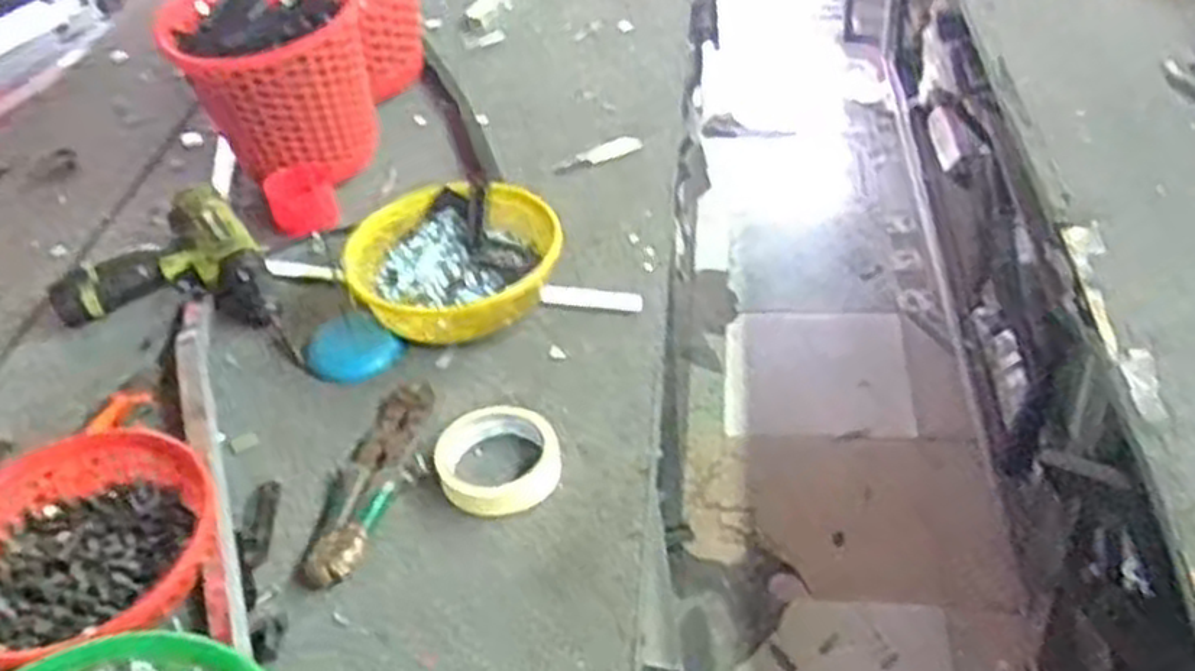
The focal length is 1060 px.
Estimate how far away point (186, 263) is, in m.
0.950
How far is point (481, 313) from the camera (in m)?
0.950
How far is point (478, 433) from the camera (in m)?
0.811
